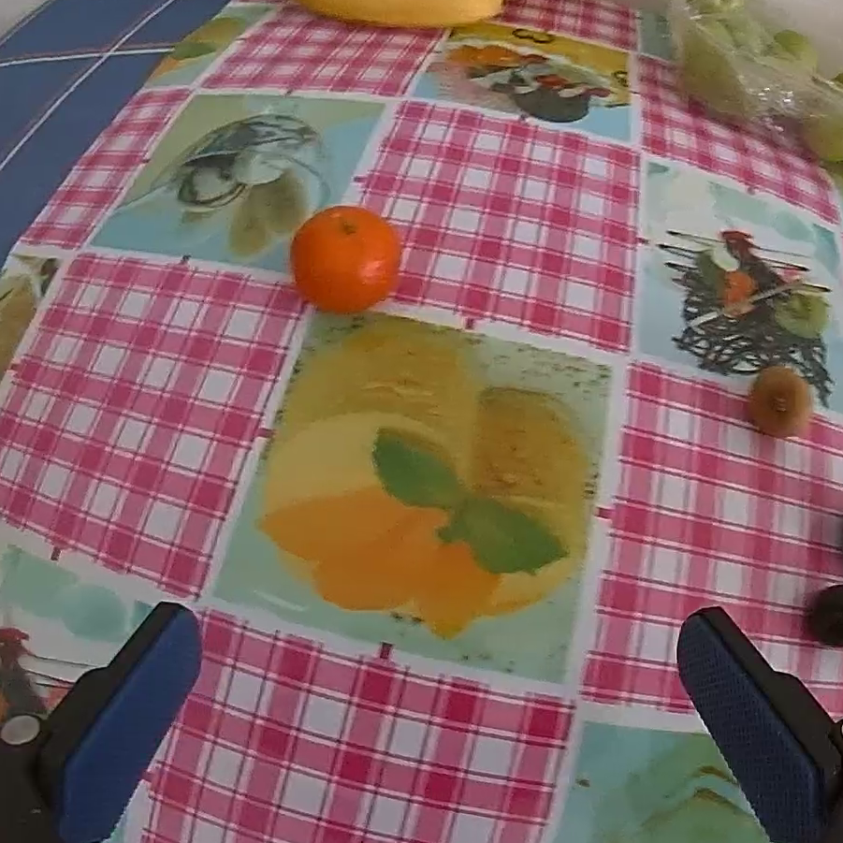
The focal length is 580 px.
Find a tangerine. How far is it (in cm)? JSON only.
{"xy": [343, 251], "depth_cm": 18.0}
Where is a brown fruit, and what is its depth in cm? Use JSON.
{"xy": [780, 399], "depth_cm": 17.7}
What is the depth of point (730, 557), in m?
0.177
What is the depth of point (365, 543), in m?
0.176
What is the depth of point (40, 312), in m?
0.205
